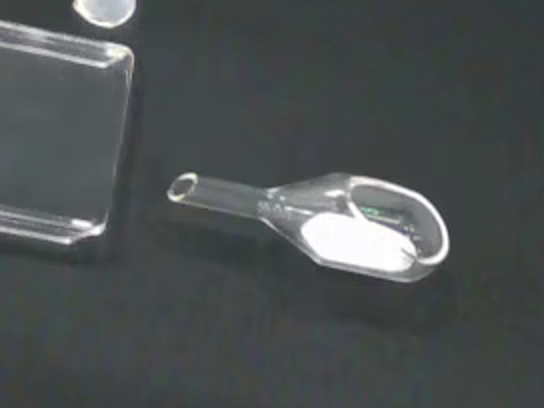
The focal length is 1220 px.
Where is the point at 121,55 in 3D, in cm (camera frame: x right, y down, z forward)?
(-6.2, -6.1, 50.0)

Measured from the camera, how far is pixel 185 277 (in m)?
0.44

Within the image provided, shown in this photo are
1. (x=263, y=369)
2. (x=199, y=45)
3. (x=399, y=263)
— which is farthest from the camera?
(x=199, y=45)

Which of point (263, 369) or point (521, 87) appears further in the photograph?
point (521, 87)

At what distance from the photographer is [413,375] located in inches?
17.27

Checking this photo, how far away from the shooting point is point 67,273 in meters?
0.43

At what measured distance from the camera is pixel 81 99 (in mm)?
481

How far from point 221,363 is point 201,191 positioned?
0.07 m

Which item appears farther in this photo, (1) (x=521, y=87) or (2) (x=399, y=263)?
(1) (x=521, y=87)

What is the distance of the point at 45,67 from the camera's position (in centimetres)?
48.6

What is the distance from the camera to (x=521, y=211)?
500 mm

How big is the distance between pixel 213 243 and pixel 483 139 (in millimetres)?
136

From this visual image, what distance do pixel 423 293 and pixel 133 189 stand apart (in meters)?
0.12

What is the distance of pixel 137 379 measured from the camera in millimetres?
411

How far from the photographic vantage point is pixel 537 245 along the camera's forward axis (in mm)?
491

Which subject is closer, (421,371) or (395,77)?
(421,371)

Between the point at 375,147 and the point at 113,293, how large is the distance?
13.4cm

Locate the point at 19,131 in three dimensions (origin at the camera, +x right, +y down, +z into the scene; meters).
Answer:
(-0.096, -0.028, 0.464)

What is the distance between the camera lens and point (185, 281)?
1.445 feet

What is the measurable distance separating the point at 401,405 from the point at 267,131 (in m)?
0.13

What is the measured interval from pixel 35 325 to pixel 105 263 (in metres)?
0.04

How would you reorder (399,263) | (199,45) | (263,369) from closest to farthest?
1. (263,369)
2. (399,263)
3. (199,45)

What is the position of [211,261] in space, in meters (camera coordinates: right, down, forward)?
(-0.022, 0.021, 0.449)
